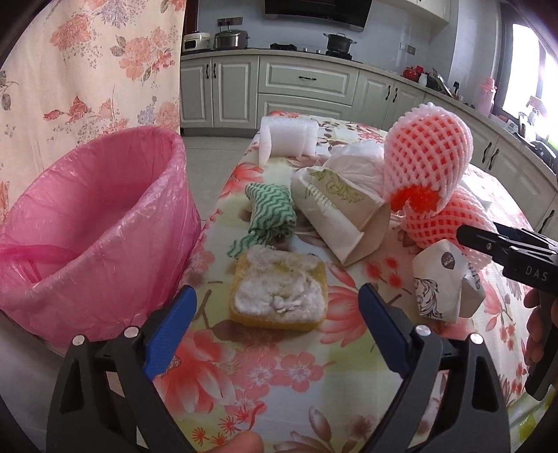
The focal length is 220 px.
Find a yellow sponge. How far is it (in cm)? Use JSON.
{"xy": [279, 291], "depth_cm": 13.2}
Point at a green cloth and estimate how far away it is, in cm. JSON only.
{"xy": [270, 209], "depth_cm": 17.3}
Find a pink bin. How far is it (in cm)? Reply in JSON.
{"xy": [94, 223], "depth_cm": 23.9}
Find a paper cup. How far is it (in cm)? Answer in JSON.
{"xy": [335, 213], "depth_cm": 18.5}
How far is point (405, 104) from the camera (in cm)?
126.7
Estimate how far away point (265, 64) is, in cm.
124.7
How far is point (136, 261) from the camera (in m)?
0.11
